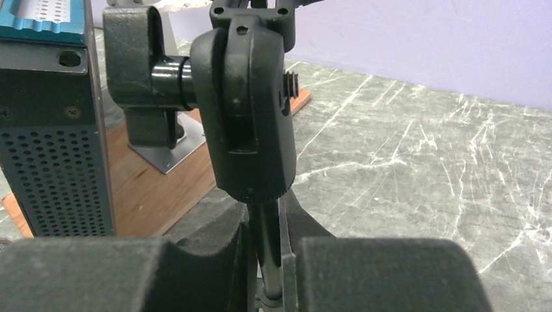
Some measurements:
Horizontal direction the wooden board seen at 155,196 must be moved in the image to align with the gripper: right.
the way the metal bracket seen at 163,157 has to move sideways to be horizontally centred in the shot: right.
